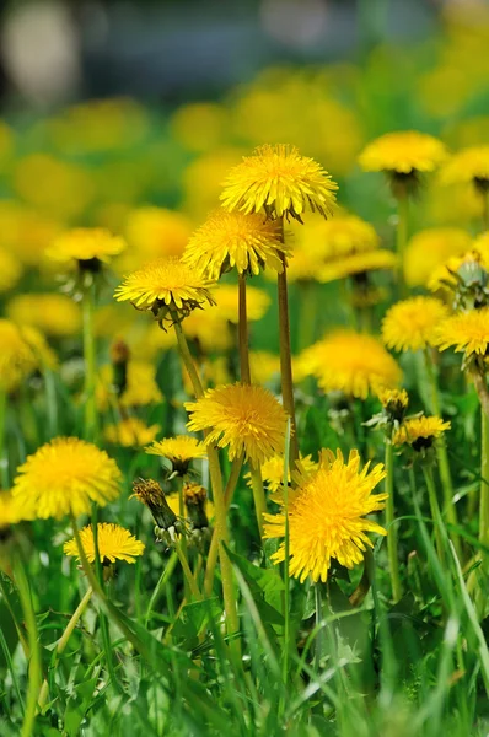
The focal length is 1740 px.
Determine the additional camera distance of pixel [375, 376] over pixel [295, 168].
5.0 inches
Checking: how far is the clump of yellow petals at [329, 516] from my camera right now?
21.4 inches
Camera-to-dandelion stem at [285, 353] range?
22.4 inches
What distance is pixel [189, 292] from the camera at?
21.5 inches
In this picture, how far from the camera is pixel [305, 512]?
21.6 inches
